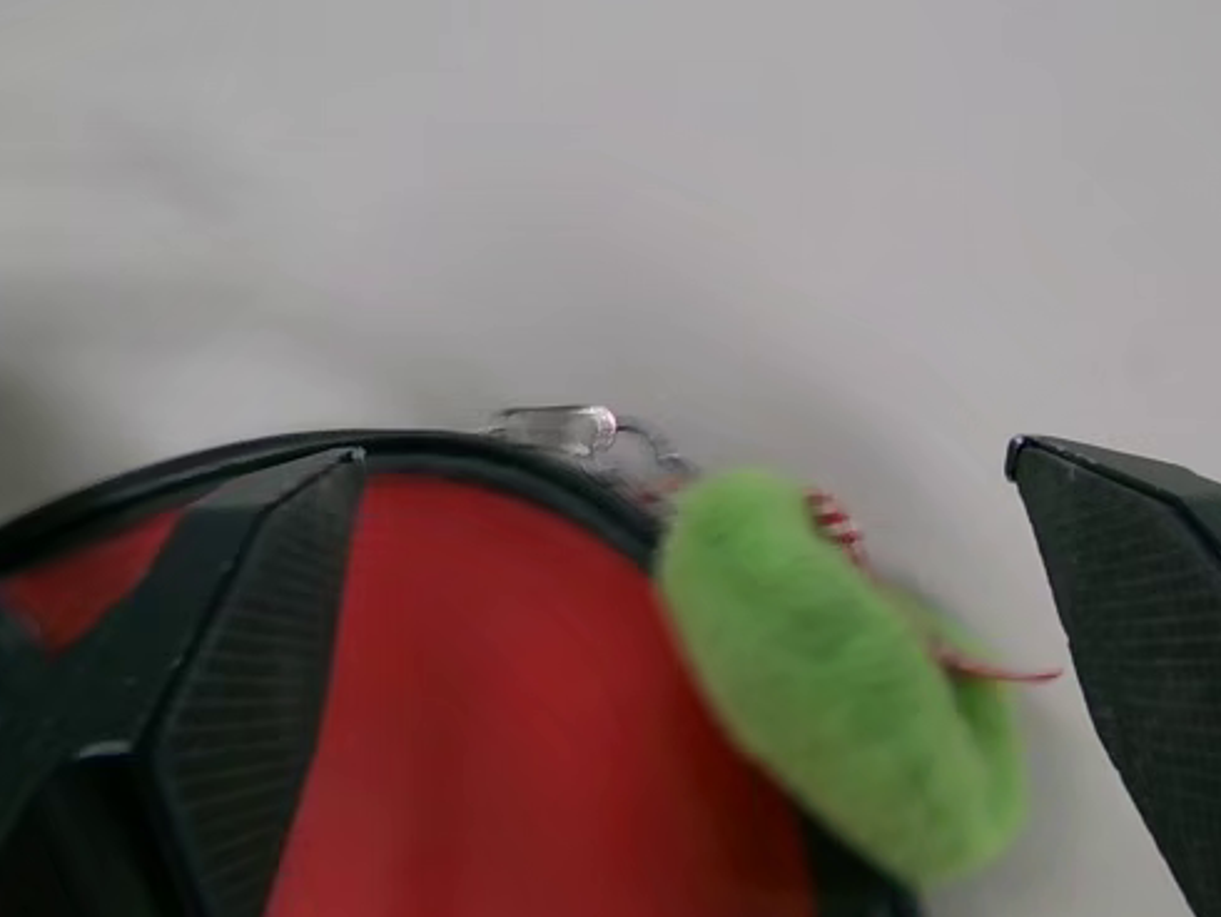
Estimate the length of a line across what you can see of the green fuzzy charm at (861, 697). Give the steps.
Actual size ~ 6.3 cm
Edges: (669, 532), (1016, 831)
Apparent size = sqrt((1016 - 669)**2 + (831 - 532)**2) = 458 px
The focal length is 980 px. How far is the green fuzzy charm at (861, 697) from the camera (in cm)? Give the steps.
Distance = focal length * actual size / apparent size = 980 * 6.3 / 458 = 13.5 cm
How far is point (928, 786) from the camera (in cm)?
12.7
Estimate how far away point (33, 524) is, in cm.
17.8
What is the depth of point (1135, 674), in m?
0.081
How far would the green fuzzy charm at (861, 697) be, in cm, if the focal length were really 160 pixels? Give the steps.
Distance = focal length * actual size / apparent size = 160 * 6.3 / 458 = 2.2 cm
